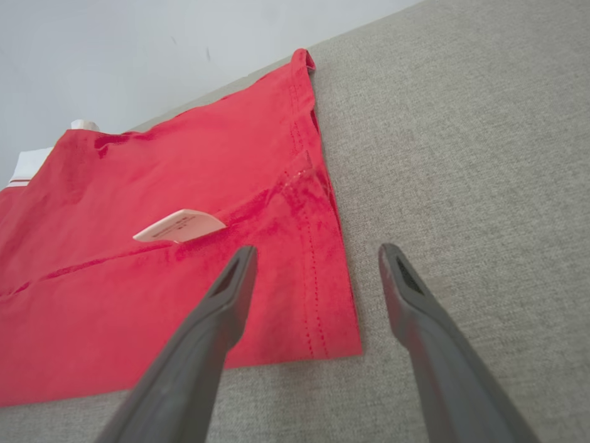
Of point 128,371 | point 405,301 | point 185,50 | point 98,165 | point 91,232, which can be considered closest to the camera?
point 405,301

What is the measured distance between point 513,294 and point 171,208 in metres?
0.197

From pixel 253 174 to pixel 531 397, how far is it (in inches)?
6.83

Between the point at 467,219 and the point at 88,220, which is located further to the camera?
the point at 88,220

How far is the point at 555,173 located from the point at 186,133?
0.252 m

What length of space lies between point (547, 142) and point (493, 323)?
9.0 cm

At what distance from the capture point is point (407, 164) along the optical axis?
0.155 m

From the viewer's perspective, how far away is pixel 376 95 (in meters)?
0.203

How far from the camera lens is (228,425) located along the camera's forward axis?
0.118 meters

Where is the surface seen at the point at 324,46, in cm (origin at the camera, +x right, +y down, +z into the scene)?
(2.9, -16.8, 30.6)

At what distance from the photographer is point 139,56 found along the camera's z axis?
496mm

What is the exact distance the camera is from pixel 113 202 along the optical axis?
24.4 centimetres

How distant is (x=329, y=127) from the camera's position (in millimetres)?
202

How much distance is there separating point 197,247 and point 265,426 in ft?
0.332

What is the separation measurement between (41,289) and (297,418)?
19.7 cm

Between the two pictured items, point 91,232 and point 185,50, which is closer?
point 91,232

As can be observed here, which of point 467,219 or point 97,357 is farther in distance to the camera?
point 97,357

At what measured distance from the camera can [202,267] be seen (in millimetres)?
170

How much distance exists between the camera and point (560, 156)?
0.404 ft

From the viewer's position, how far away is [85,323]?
18.0cm

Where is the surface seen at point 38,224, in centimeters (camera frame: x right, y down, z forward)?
(-20.9, 0.3, 26.9)

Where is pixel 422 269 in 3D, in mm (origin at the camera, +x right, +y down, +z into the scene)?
(51, 19, 119)

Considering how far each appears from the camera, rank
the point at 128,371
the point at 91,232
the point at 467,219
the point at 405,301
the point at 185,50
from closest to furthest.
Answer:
1. the point at 405,301
2. the point at 467,219
3. the point at 128,371
4. the point at 91,232
5. the point at 185,50
